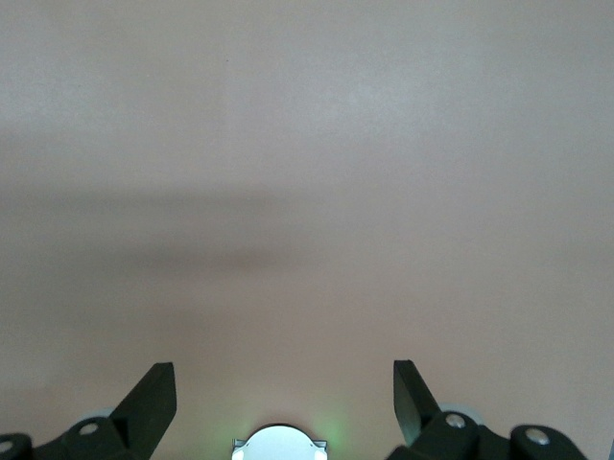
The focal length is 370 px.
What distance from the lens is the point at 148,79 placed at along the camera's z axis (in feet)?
1.889

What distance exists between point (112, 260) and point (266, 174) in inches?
12.23

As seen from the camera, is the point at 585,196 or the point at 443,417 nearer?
the point at 443,417

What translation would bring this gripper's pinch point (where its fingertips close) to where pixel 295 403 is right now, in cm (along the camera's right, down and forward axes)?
(-1.6, 27.9, 56.0)

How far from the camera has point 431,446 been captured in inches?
3.72

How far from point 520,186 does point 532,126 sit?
0.099 m

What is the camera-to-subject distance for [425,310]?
67.8 cm

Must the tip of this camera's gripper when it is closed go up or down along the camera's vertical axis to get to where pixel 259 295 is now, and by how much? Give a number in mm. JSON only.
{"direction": "down", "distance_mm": 56}

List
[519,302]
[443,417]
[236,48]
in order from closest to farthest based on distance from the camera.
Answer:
[443,417]
[236,48]
[519,302]

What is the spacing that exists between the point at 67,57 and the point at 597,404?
113.3cm

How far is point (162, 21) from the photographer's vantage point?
0.556m

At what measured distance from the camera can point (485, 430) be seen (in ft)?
0.349

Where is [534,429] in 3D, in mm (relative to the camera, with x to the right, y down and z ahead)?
(59, 52, 96)

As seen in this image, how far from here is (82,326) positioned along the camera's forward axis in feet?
2.220

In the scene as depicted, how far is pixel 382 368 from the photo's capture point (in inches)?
27.81

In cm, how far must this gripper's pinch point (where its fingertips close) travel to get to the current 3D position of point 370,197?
49.0

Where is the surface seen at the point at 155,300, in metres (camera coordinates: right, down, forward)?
(-0.277, 0.124, 0.667)

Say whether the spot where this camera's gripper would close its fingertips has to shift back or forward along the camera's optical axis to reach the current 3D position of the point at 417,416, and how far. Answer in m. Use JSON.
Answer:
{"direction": "back", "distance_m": 0.049}

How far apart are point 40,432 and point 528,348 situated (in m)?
0.963

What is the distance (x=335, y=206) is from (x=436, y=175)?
17.7cm

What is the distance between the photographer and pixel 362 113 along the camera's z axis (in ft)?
1.941

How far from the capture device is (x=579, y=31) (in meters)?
0.561

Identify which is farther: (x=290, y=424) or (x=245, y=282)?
(x=290, y=424)

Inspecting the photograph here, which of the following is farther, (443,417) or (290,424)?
(290,424)

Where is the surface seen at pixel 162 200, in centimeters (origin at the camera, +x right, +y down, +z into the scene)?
(-24.7, -5.2, 62.3)

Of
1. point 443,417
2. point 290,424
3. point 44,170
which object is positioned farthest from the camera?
point 290,424

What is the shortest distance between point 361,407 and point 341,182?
446 mm
